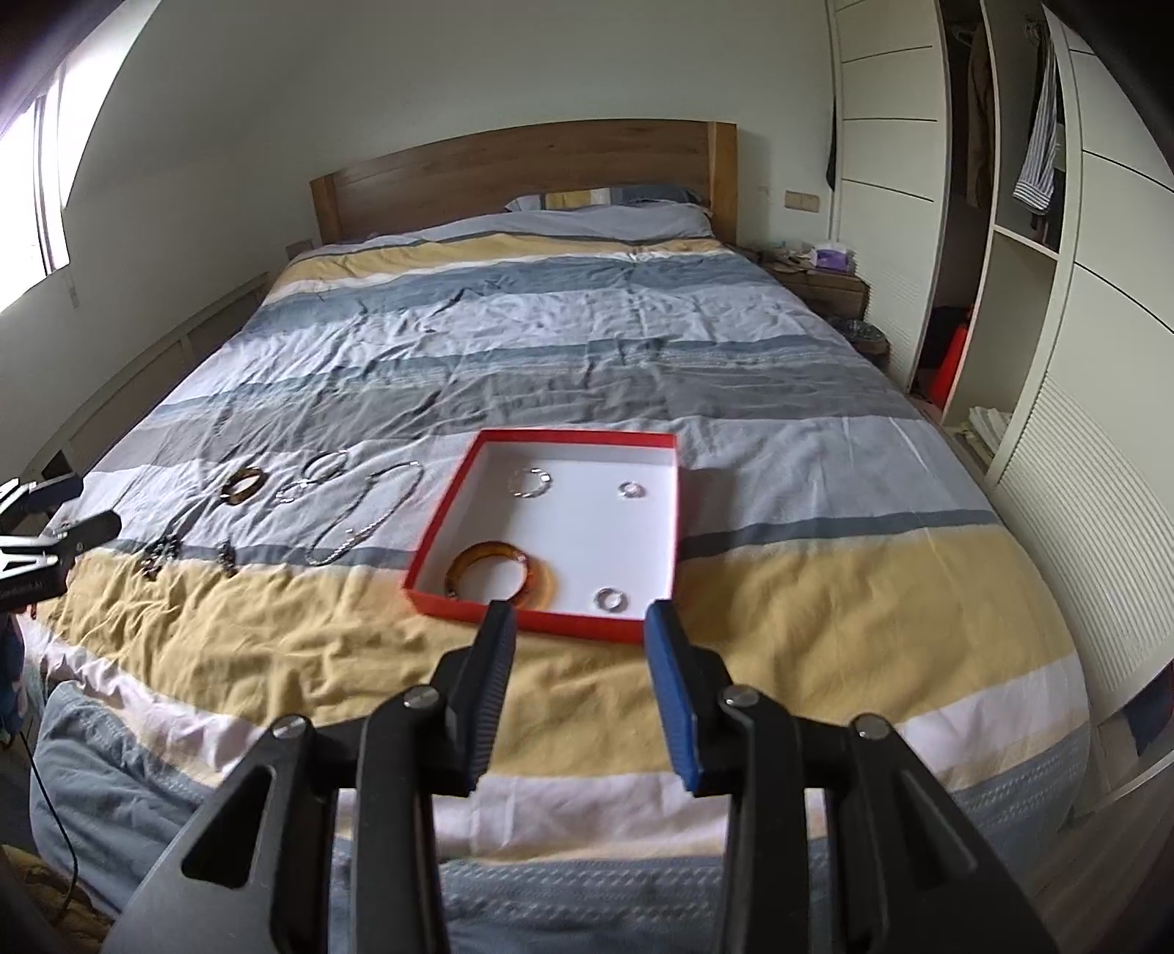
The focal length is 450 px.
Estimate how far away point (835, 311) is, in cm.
146.3
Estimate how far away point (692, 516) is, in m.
0.399
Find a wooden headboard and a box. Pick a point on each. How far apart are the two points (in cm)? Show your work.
Wooden headboard: at (462, 177), depth ~ 148.3 cm
Box: at (585, 534), depth ~ 39.9 cm
Difference in the image plane ~ 143.2 cm
Depth difference = 148.3 - 39.9 = 108.4 cm
Distance = sqrt(difference in the image plane**2 + depth difference**2) = sqrt(143.2**2 + 108.4**2) = 179.6 cm
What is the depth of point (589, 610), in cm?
34.5
